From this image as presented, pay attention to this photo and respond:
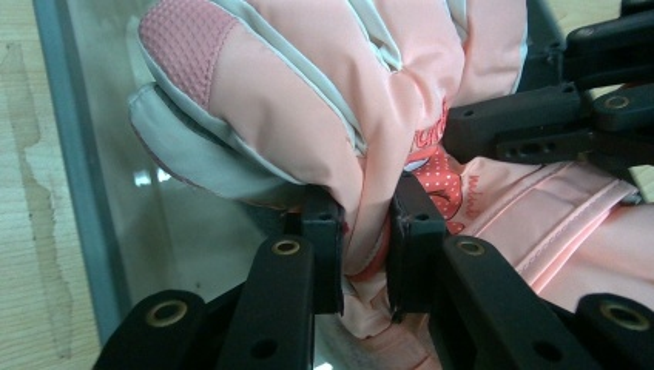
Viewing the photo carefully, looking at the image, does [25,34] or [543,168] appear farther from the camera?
[25,34]

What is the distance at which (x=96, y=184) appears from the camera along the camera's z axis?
0.082 meters

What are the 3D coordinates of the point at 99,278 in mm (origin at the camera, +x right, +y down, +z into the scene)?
(-51, 21, 74)

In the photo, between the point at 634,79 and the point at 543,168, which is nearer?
the point at 543,168

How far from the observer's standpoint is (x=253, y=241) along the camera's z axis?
0.541ft

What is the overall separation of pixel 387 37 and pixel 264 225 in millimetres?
115

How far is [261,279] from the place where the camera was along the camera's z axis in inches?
2.41

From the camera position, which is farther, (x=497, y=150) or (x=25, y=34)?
(x=25, y=34)

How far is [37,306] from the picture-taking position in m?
0.138

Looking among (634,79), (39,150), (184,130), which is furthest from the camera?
(39,150)

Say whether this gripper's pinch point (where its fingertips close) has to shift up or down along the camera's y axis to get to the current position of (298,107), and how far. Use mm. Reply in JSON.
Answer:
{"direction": "up", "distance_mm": 24}

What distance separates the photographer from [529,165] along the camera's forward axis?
0.092 m

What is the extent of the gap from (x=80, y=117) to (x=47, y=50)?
18 millimetres

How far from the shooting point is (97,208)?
8.0cm

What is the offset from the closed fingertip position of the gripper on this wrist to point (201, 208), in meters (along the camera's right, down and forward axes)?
(-0.071, 0.005, 0.048)

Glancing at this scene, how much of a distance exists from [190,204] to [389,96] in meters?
0.117

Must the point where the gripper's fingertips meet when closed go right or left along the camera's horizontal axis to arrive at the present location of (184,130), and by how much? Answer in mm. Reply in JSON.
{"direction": "left", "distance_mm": 44}

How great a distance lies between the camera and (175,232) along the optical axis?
0.504 feet

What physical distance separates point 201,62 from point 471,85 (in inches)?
2.97

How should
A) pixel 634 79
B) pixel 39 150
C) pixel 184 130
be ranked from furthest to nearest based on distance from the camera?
pixel 39 150, pixel 634 79, pixel 184 130

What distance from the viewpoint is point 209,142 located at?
0.082 meters

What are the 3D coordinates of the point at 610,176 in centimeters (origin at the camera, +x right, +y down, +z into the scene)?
(7.9, -0.2, 9.2)

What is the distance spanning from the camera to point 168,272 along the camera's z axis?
14.7cm

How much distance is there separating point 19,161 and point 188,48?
13.7cm

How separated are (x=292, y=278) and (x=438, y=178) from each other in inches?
2.10

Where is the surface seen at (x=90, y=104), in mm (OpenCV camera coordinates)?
(-63, -22, 89)

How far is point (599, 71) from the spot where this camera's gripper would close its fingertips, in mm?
98
